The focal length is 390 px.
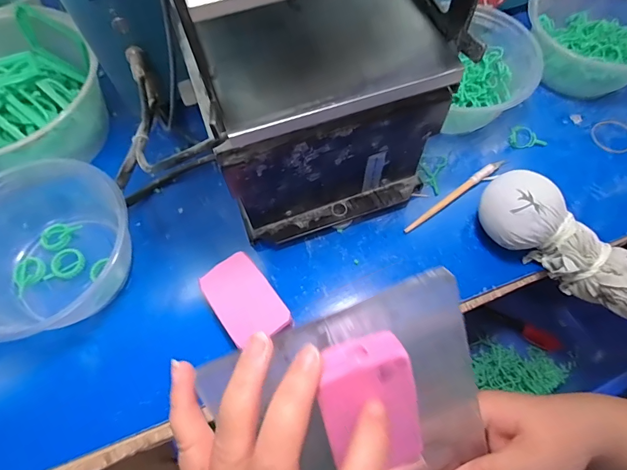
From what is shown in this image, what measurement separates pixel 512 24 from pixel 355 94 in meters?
0.243

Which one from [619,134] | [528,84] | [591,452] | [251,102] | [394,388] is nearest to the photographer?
[394,388]

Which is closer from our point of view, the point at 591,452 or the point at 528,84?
the point at 591,452

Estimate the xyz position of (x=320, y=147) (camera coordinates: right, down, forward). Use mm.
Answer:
(5, -56, 249)

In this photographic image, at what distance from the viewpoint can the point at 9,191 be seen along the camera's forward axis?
30.9 cm

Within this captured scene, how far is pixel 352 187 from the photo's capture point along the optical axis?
32.1 centimetres

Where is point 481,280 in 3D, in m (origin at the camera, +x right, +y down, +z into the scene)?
(0.137, 0.037, 0.313)

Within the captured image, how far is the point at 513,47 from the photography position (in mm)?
354

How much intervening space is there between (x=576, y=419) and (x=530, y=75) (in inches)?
10.79

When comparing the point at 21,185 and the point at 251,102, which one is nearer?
the point at 251,102

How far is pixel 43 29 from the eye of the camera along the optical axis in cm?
35.8

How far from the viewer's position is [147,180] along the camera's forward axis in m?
0.356

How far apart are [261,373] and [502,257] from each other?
0.240m

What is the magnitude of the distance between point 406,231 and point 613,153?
21.8cm

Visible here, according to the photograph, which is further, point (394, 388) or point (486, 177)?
point (486, 177)

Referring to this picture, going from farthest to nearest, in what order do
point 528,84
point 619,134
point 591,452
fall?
point 619,134, point 528,84, point 591,452

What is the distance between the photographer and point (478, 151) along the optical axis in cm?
36.5

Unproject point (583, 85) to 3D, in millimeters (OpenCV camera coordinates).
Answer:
(257, -142, 362)

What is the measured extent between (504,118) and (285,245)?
0.825 feet

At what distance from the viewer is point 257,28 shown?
0.765 ft

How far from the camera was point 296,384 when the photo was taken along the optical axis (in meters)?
0.160

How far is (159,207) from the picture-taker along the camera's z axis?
1.168ft

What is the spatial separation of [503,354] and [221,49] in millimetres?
399
